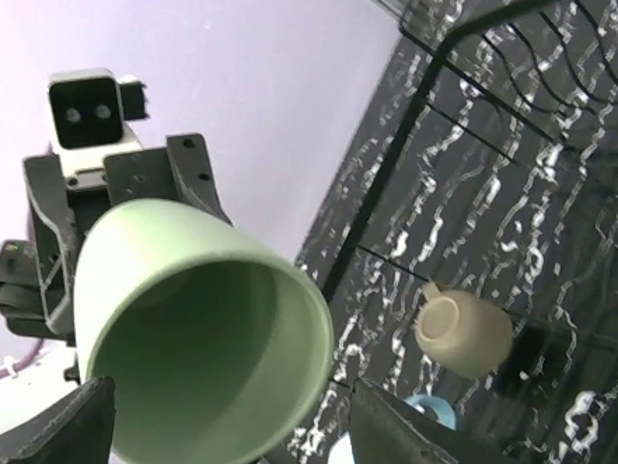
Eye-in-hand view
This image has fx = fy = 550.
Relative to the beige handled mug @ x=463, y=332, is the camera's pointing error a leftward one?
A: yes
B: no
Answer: A
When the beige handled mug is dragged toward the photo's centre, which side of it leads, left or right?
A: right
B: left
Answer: B
